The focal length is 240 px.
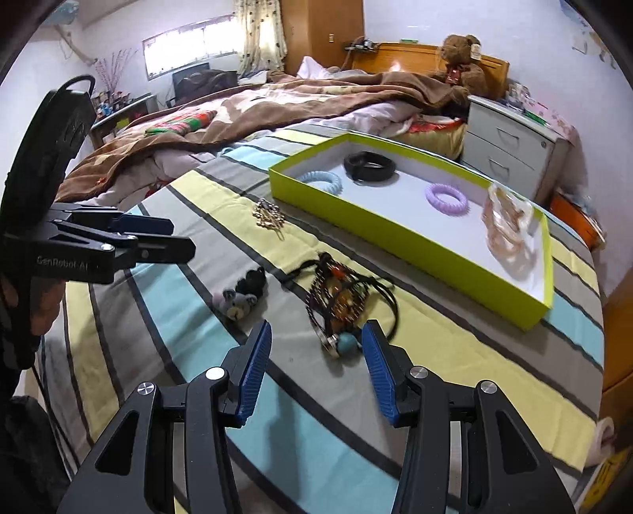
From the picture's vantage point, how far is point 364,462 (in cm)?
9.4

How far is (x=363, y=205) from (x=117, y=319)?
0.835ft

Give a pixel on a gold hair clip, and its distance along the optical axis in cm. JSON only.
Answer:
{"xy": [269, 215], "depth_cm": 22.7}

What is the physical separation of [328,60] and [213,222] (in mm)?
2204

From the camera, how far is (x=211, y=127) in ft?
2.151

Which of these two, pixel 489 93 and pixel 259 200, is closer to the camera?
pixel 259 200

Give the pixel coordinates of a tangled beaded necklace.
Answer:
(342, 300)

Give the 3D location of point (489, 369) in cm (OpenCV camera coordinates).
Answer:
(11.3, 6.8, 11.8)

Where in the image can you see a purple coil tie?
(446,197)

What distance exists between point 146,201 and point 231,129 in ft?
1.447

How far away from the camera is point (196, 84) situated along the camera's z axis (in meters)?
1.655

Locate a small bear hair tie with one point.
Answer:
[241,296]

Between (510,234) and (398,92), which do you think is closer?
(510,234)

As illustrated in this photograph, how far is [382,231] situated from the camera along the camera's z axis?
0.177 m

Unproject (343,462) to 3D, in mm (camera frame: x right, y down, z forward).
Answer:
(15, 102, 95)

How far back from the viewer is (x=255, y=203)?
0.805ft

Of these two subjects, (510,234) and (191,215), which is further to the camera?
(191,215)

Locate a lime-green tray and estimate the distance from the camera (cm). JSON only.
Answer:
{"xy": [395, 237], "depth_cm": 17.3}

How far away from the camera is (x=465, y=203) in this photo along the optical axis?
22.0 cm

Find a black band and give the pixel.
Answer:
[370,165]

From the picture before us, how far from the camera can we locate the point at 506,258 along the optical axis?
17.4 cm

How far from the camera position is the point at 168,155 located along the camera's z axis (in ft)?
1.687

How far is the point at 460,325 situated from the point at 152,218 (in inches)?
10.35
